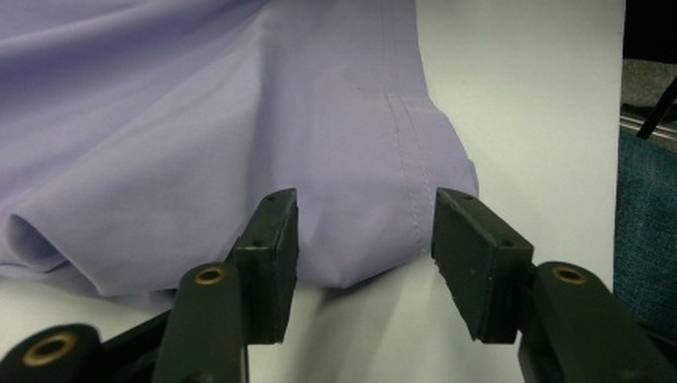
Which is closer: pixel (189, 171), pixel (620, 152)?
Pixel (189, 171), by the look of it.

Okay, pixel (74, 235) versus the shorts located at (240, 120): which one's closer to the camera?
The nearer one is pixel (74, 235).

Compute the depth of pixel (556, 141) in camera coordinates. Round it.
It's roughly 16 cm from the lens.

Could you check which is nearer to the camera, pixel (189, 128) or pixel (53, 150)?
Going with pixel (189, 128).

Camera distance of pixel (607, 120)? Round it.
About 17 cm.

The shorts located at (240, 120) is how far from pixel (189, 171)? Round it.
~3 cm

